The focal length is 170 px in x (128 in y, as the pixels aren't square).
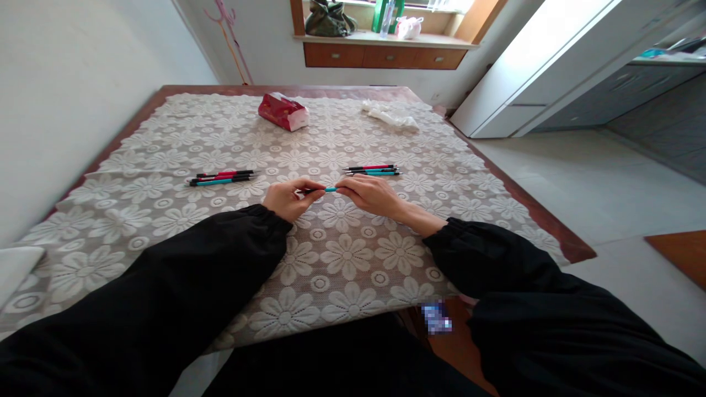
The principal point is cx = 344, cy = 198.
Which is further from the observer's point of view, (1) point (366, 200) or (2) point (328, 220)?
(2) point (328, 220)

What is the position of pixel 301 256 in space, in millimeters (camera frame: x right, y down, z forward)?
(-72, 131, 289)

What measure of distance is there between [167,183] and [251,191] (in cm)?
16.9

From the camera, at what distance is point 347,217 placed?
33.9 centimetres

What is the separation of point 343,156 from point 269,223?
0.957 ft

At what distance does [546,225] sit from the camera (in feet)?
1.201

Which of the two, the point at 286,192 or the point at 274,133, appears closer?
the point at 286,192

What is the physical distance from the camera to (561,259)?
32.0cm

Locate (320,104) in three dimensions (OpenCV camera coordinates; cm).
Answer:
(-8.2, -43.4, 60.3)

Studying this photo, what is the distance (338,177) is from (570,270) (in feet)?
1.620

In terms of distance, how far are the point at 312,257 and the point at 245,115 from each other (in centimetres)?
58.0

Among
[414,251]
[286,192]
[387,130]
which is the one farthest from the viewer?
[387,130]

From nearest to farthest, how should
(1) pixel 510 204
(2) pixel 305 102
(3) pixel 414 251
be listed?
(3) pixel 414 251, (1) pixel 510 204, (2) pixel 305 102

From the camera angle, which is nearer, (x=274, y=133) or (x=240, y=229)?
(x=240, y=229)

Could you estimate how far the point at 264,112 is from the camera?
488 mm

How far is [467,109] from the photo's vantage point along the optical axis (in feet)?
5.674

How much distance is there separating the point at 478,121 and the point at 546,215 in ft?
5.974

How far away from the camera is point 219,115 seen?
1.682 ft

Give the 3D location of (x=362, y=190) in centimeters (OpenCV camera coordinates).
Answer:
(3.2, -1.6, 29.2)

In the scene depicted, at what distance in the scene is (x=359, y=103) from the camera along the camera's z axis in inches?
24.94

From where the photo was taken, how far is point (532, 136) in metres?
1.877

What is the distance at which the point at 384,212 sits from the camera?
30.3cm

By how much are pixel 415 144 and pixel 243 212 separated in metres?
0.497
